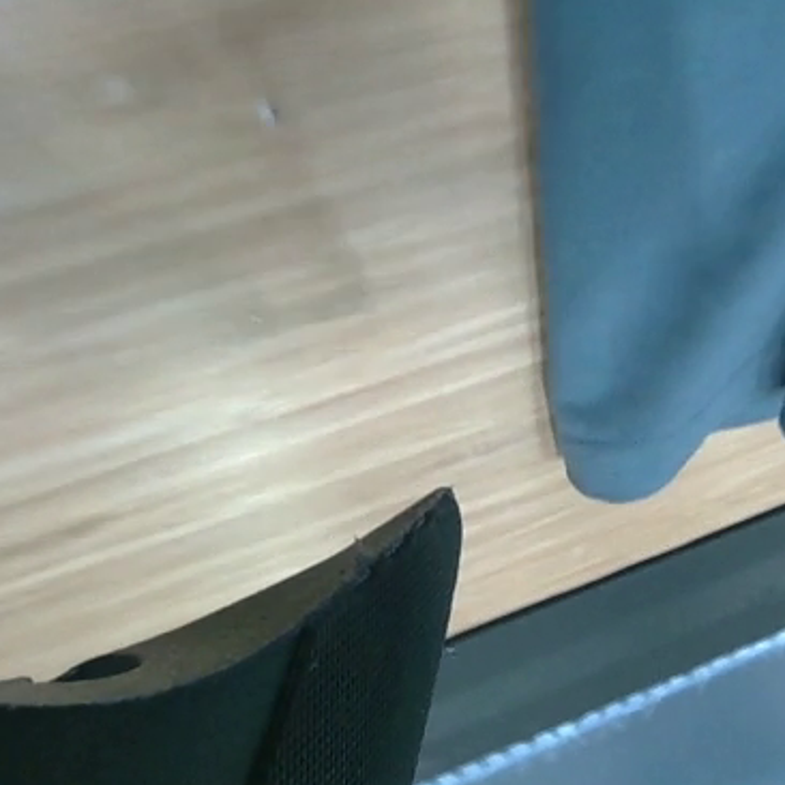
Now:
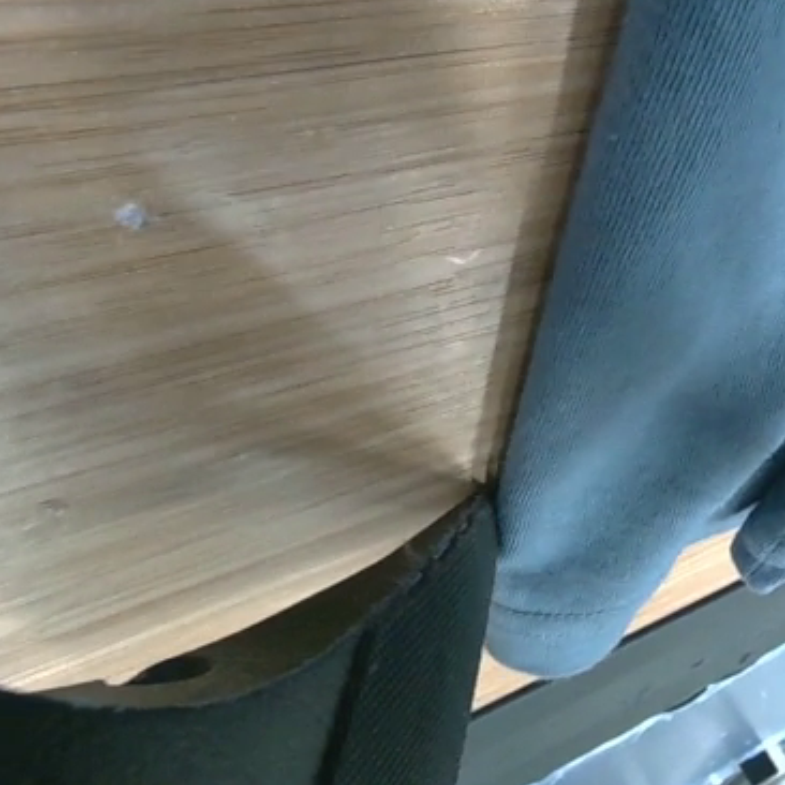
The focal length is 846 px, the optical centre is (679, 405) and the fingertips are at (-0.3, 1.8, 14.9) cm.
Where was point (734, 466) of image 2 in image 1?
[730, 312]
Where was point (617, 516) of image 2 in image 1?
[642, 357]
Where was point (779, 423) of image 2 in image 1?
[761, 276]
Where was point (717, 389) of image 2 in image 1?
[695, 246]
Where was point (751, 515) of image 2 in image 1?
out of view
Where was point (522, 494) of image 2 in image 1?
[558, 336]
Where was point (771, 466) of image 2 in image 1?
out of view
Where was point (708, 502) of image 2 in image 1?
[715, 345]
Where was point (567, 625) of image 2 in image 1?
[620, 452]
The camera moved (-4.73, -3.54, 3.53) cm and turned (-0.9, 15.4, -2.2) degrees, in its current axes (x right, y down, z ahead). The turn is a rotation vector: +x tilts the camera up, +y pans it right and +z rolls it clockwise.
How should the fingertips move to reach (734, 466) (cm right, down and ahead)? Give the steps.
Same point in image 1: (730, 312)
Lens distortion: small
With the camera's turn undone = (730, 312) rotated by (0.9, -15.4, 2.2) degrees = (504, 294)
Shift in x = 504 − 734 = -230 px
Pixels from centre = 504 − 679 = -175 px
Depth = (focal length × move right − pixels from centre × move ahead) ÷ shift = (846 × (-4.73) − (-175) × 3.53) ÷ (-230) = (-4001.58 − (-617.75)) ÷ (-230) = -3383.83 ÷ (-230) = 14.7 cm
Right of the camera = (x − centre x) × depth ÷ focal length = (734 − 679) × 14.7 ÷ 846 = 1.0 cm
Down from the camera = (y − centre y) × depth ÷ focal length = (466 − 405) × 14.7 ÷ 846 = 1.1 cm
Offset = (right, down, depth) − fingertips = (1.0, 1.1, 14.7) − (-0.3, 1.8, 14.9) = (1.3, -0.7, -0.2) cm
Between the fingers? yes
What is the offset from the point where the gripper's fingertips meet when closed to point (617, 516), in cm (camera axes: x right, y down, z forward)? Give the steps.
Same point in image 1: (642, 357)
Lens distortion: small
With the camera's turn undone = (642, 357) rotated by (0.9, -15.4, 2.2) degrees = (408, 335)
Shift in x = 408 − 617 = -209 px
Pixels from centre = 408 − 679 = -271 px
Depth = (focal length × move right − pixels from centre × move ahead) ÷ shift = (846 × (-4.73) − (-271) × 3.53) ÷ (-209) = (-4001.58 − (-956.63)) ÷ (-209) = -3044.95 ÷ (-209) = 14.6 cm
Right of the camera = (x − centre x) × depth ÷ focal length = (617 − 679) × 14.6 ÷ 846 = -1.1 cm
Down from the camera = (y − centre y) × depth ÷ focal length = (516 − 405) × 14.6 ÷ 846 = 1.9 cm
Offset = (right, down, depth) − fingertips = (-1.1, 1.9, 14.6) − (-0.3, 1.8, 14.9) = (-0.8, 0.1, -0.3) cm
Between the fingers? yes
